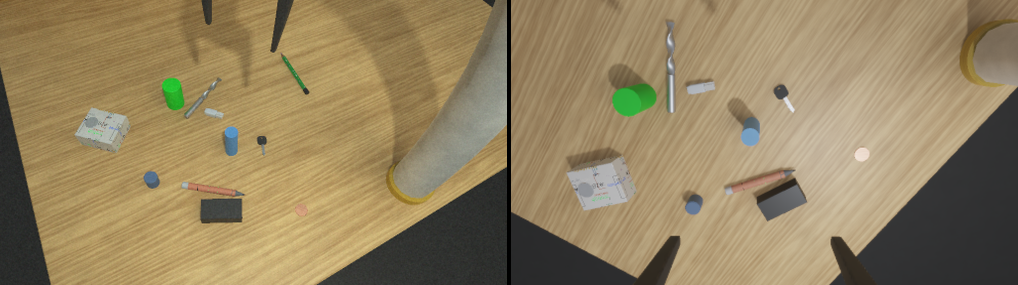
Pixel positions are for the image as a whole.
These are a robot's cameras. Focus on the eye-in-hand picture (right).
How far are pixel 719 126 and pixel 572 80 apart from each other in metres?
0.233

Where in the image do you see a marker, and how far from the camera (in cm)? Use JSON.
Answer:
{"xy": [756, 182], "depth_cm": 47.5}

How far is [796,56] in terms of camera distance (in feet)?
1.414

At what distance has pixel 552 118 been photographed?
1.488ft

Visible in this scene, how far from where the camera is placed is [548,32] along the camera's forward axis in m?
0.417

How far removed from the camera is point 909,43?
428mm

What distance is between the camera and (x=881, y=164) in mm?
481

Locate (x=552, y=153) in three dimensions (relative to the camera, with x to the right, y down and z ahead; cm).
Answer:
(-34.9, 1.8, 47.0)

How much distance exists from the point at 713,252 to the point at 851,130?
1.064 feet

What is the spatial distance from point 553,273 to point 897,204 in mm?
1616

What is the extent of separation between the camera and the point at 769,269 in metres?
0.540

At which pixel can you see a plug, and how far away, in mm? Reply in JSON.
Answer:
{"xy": [701, 87], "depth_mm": 429}

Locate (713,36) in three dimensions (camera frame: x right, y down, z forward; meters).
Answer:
(-0.072, -0.153, 0.421)

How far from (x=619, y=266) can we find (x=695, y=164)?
26.0 cm

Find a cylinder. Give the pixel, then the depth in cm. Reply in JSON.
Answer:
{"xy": [751, 131], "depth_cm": 38.9}

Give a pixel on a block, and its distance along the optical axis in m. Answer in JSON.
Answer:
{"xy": [781, 199], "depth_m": 0.469}

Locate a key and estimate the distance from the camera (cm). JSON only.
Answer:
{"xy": [782, 94], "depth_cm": 44.3}

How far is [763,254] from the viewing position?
0.530m

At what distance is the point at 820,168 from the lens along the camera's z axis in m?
0.482
